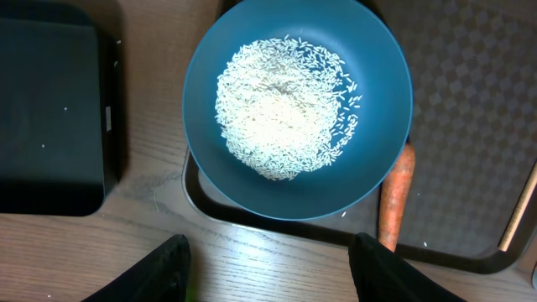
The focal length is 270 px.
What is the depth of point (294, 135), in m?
0.285
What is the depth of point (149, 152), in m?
0.285
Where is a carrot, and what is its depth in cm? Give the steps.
Location: (396, 184)
Edge pixels: (381, 193), (406, 199)
Apparent span = sqrt((406 - 381)^2 + (199 - 193)^2) = 26 px
Physical span: about 2.6 cm
Depth = focal length * physical span / apparent span = 270 * 2.6 / 26 = 27.0 cm
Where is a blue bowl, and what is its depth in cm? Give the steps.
Location: (334, 23)
Edge pixels: (183, 110), (411, 110)
Apparent span = 411 - 183 = 228 px
Physical span: about 20.4 cm
Depth = focal length * physical span / apparent span = 270 * 20.4 / 228 = 24.2 cm
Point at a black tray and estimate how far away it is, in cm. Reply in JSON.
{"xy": [474, 125], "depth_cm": 30.1}
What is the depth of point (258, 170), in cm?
29.3
